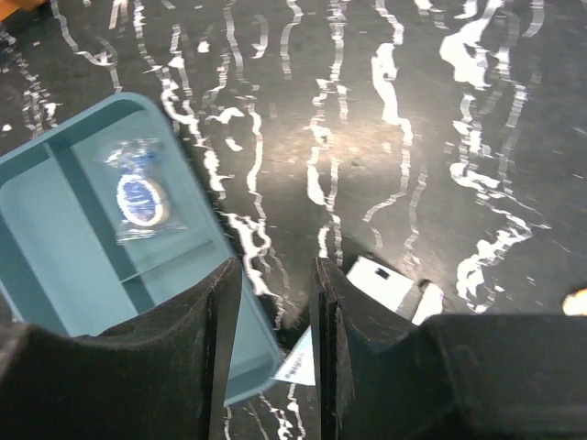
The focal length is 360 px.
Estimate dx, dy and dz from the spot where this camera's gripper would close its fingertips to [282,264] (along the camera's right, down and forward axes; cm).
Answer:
(0.0, 1.3, 10.9)

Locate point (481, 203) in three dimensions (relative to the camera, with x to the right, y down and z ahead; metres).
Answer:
(0.128, -0.013, 0.245)

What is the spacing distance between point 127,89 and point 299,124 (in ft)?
0.401

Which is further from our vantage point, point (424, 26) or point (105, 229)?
point (105, 229)

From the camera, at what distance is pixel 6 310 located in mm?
275

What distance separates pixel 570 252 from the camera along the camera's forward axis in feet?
0.806

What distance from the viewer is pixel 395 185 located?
0.809 feet

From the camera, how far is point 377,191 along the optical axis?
24.8 centimetres

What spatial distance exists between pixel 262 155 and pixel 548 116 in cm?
19.2

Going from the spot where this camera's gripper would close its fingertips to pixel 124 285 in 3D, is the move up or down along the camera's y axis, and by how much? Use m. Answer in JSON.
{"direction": "down", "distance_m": 0.027}

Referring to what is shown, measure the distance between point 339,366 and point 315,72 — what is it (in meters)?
0.210

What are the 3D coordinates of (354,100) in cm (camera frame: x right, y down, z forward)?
(4.0, -8.2, 24.1)

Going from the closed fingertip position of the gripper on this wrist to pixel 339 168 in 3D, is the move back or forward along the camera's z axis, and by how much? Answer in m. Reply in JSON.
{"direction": "forward", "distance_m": 0.098}

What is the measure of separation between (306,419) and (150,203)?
196 mm

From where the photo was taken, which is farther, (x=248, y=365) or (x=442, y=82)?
(x=248, y=365)

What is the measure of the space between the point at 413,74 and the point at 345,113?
51 mm

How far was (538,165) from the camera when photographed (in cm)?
24.0

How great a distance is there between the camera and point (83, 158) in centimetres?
25.4

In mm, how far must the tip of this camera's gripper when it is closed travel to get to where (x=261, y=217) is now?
108

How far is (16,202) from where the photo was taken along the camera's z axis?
26.2 centimetres

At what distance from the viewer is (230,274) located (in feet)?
0.430

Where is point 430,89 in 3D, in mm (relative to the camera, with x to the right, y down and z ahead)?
(90, -89, 237)

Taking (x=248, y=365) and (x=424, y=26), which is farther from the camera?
(x=248, y=365)

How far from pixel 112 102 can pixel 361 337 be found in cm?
22.5

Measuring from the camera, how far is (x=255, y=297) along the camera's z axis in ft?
0.821
